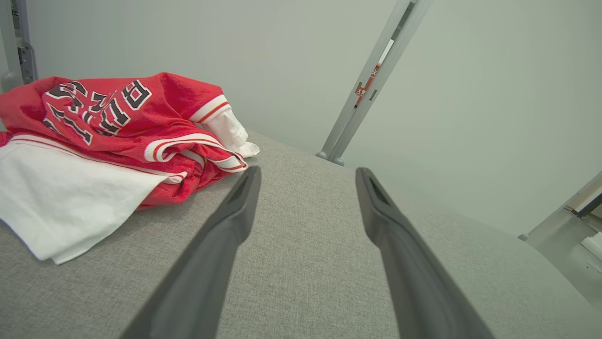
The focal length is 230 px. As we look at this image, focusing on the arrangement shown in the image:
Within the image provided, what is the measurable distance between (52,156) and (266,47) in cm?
57.4

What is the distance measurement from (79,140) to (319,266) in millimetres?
274

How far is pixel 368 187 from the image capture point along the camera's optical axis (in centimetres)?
9.3

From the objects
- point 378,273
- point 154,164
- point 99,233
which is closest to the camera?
point 99,233

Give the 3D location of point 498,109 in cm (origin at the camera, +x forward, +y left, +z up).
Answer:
(71.5, -63.1, 16.5)

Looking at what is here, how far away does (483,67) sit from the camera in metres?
0.66

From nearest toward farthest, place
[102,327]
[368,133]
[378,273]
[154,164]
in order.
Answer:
[102,327] → [154,164] → [378,273] → [368,133]

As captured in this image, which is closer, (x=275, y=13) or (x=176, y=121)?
(x=176, y=121)

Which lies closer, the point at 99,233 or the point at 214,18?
the point at 99,233

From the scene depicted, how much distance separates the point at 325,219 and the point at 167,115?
0.769 feet

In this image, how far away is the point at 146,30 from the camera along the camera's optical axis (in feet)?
2.08

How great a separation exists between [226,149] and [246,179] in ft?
0.66

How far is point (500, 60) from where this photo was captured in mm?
647

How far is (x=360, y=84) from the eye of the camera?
0.70 meters

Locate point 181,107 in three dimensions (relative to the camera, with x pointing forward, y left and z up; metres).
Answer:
(0.265, 0.139, 0.063)

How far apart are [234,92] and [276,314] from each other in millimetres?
653

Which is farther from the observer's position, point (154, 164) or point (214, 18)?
point (214, 18)

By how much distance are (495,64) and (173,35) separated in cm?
93.5

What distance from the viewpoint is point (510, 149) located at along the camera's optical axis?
30.76 inches

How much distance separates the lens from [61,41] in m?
0.65

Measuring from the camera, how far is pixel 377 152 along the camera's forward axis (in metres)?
0.81

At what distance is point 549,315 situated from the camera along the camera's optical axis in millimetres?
344

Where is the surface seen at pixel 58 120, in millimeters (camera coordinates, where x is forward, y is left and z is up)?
(213, 238, 40)
